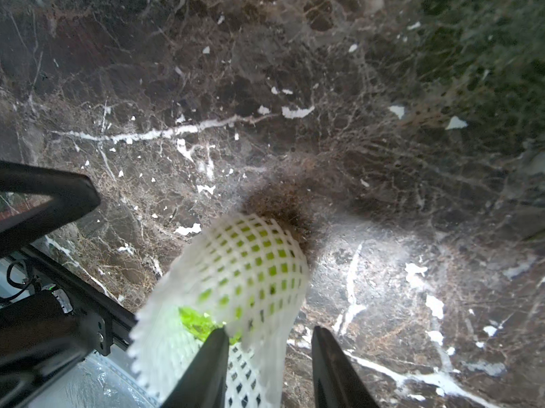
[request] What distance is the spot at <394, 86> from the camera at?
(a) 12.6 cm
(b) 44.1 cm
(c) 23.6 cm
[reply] (a) 12.6 cm
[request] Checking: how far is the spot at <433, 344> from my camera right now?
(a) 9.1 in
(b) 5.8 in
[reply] (b) 5.8 in
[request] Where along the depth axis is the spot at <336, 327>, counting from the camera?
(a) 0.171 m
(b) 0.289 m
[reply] (a) 0.171 m
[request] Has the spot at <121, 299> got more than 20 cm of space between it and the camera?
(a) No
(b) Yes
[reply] (b) Yes
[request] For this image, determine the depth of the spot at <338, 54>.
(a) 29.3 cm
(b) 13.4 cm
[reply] (b) 13.4 cm
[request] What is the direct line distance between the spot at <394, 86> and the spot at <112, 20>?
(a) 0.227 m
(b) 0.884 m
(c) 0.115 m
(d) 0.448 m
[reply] (a) 0.227 m
